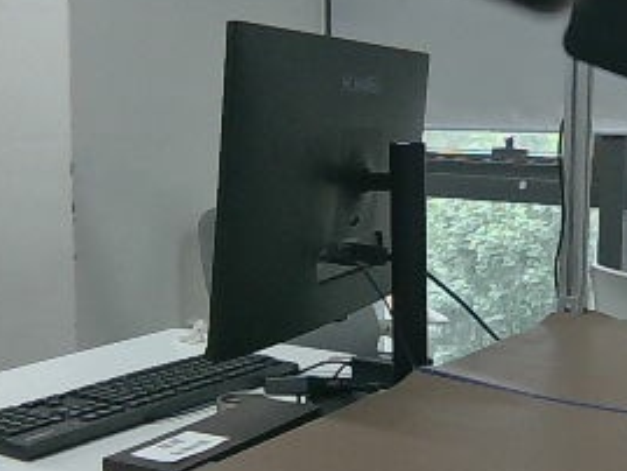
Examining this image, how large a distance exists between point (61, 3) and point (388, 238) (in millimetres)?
1277

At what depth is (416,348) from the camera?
1.234 m

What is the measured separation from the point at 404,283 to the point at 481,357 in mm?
127

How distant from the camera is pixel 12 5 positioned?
7.957 feet

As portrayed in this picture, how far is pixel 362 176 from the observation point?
1274 millimetres

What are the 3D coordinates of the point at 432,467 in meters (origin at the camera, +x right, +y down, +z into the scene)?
(0.091, 0.179, 0.828)

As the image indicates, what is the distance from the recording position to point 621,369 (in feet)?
3.624

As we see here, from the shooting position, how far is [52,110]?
7.854 feet

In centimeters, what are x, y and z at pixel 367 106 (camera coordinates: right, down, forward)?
(6.3, -15.0, 126.2)

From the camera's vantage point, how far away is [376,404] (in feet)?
3.263

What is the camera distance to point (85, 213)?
242.0 centimetres

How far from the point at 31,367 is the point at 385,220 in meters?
0.572

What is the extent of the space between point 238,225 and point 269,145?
0.089 metres

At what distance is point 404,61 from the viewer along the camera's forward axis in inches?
53.44

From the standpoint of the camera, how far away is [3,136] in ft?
8.110

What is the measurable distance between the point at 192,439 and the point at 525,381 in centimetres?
32.8

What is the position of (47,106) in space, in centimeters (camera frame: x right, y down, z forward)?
(-55.5, -27.4, 240.0)
